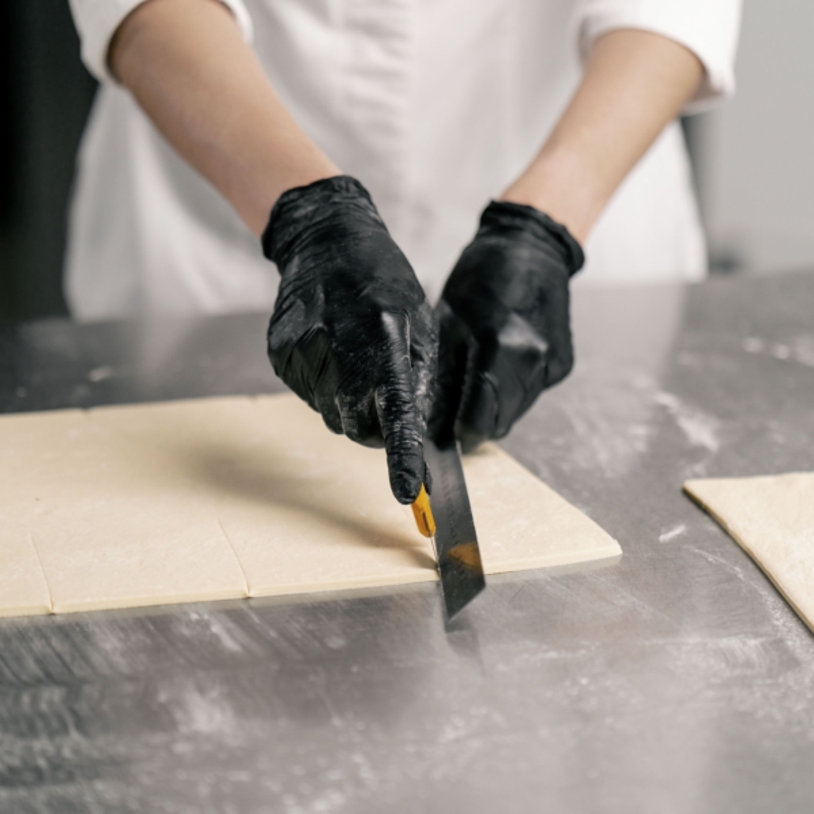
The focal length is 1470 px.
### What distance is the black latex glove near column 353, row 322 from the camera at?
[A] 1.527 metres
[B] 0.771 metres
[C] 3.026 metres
[B] 0.771 metres

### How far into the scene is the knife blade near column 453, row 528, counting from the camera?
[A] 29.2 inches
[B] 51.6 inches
[A] 29.2 inches

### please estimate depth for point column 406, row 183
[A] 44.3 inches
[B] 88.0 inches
[A] 44.3 inches

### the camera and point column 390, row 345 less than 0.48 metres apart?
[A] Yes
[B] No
[B] No

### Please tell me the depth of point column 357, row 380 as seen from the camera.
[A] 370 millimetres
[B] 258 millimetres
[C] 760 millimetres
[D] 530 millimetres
[C] 760 millimetres

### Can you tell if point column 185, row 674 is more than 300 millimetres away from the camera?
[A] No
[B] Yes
[B] Yes

